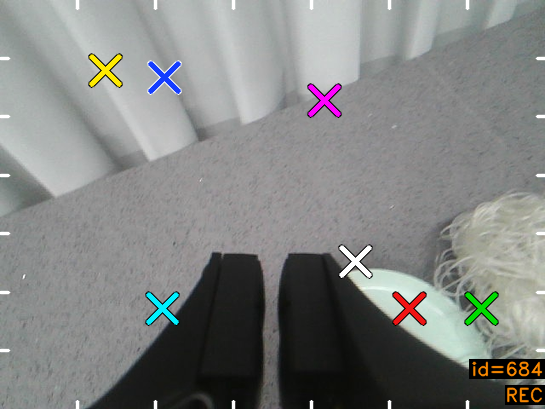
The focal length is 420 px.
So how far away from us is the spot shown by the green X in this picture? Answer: About 395 millimetres.
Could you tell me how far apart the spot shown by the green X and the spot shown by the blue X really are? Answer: Around 415 millimetres.
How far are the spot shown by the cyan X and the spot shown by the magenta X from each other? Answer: roughly 342 millimetres
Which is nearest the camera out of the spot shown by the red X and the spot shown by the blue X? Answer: Pretty sure it's the spot shown by the red X.
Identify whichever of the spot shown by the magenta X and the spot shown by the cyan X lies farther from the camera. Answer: Looks like the spot shown by the magenta X.
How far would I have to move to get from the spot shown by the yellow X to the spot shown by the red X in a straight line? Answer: 387 millimetres
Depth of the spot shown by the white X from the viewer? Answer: Approximately 449 millimetres.
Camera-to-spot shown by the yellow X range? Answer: 431 millimetres or so.
